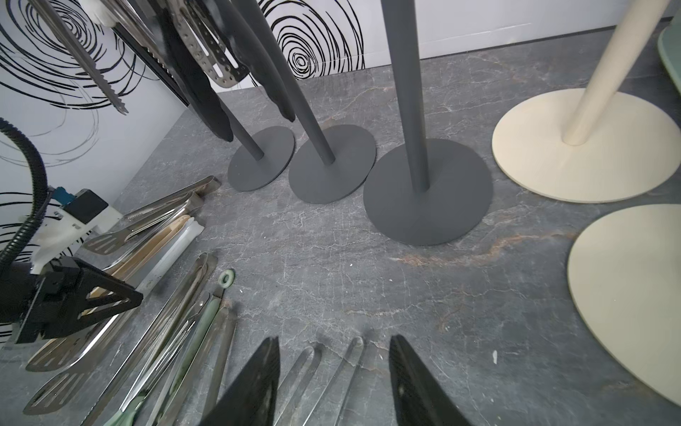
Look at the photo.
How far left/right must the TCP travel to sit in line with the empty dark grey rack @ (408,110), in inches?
2.4 inches to the right.
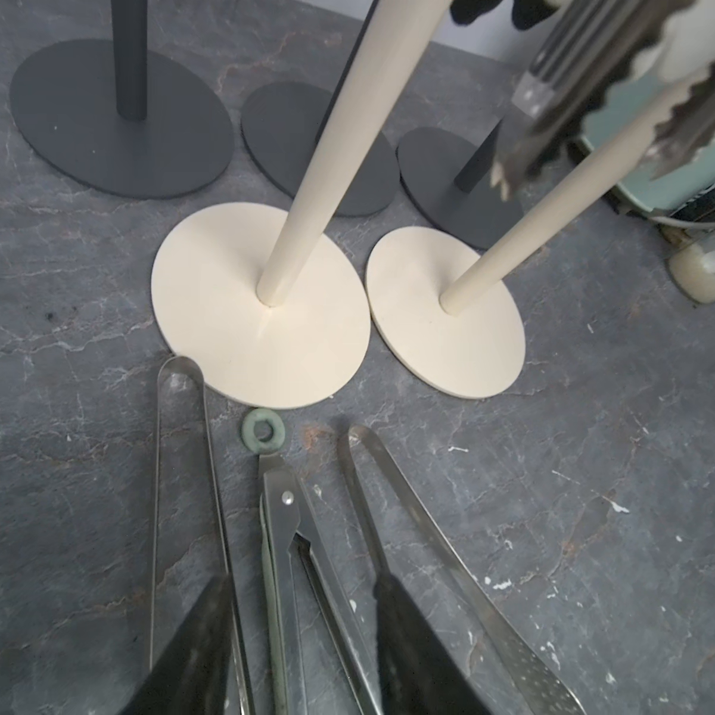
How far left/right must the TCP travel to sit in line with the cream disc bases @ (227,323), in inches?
1.7 inches to the left.
